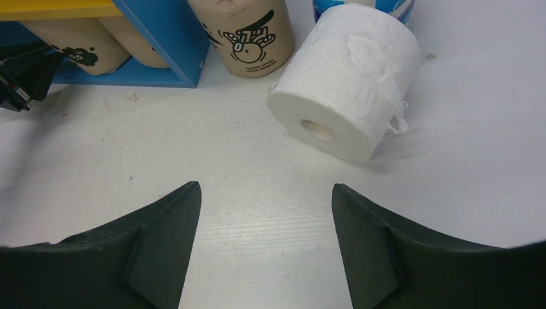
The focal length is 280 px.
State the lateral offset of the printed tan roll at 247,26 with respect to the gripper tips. The side offset from the fingertips to the printed tan roll at 247,26 works out to 21 millimetres to the left.
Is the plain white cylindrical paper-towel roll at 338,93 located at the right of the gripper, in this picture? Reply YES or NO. YES
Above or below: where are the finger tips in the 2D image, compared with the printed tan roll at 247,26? The finger tips appear below the printed tan roll at 247,26 in the 2D image.
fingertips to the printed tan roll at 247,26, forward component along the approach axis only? Along the gripper's pointing direction, the printed tan roll at 247,26 lies ahead of the fingertips by 205 millimetres.
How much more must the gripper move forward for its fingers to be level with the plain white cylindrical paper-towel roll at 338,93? Measured along the approach axis, the fingertips are short of the plain white cylindrical paper-towel roll at 338,93 by 91 millimetres.
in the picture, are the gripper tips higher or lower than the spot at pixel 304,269 In the picture, the gripper tips appear higher than the spot at pixel 304,269.
